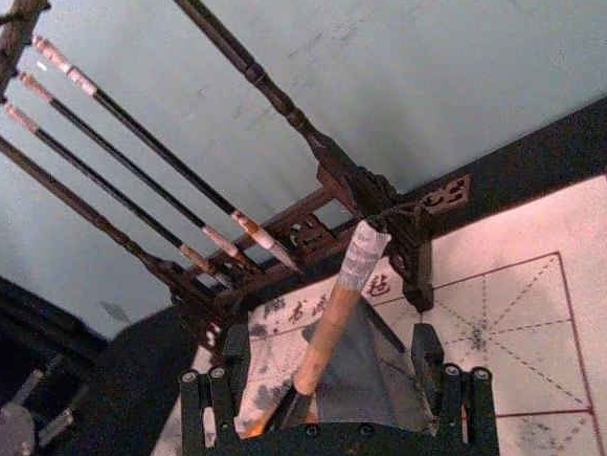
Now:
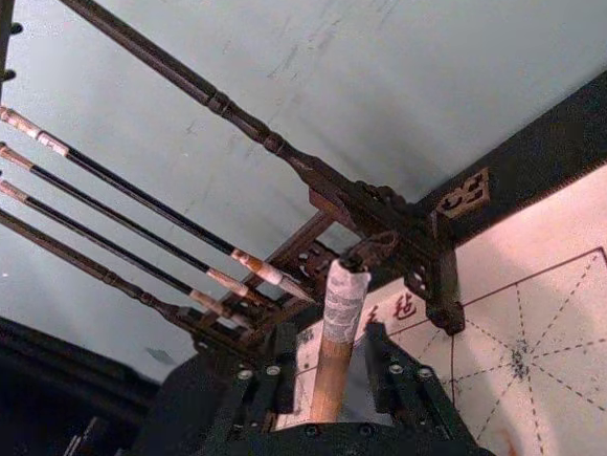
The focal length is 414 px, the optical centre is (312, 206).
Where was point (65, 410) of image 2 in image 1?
[6, 353]
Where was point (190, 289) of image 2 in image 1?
[180, 243]
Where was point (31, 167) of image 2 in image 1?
[52, 100]
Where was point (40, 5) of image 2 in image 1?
out of view
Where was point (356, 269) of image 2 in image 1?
[381, 230]
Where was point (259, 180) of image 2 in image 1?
[256, 152]
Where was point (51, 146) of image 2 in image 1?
[81, 83]
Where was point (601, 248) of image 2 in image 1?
[558, 253]
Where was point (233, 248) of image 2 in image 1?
[234, 209]
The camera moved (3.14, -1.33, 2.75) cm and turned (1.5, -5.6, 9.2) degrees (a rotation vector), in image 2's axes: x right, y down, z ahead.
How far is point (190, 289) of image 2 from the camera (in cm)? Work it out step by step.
Same point in image 1: (180, 243)
Lens distortion: small
Without the rotation = (180, 243) rotated by (-1.5, 5.6, -9.2) degrees = (231, 270)
Disparity in x = 231 - 190 = 41 px
Pixels from centre = 231 - 312 = -81 px
Depth = (focal length · move right - pixels from centre · move ahead) / disparity = (414 · 3.14 - (-81) · 2.75) / 41 = (1299.96 - (-222.75)) / 41 = 1522.71 / 41 = 37.1 cm
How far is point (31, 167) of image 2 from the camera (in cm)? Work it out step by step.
Same point in image 1: (52, 100)
Lens distortion: small
Without the rotation = (52, 100) rotated by (-1.5, 5.6, -9.2) degrees = (95, 154)
Disparity in x = 95 - 31 = 64 px
Pixels from centre = 95 - 312 = -217 px
Depth = (focal length · move right - pixels from centre · move ahead) / disparity = (414 · 3.14 - (-217) · 2.75) / 64 = (1299.96 - (-596.75)) / 64 = 1896.71 / 64 = 29.6 cm
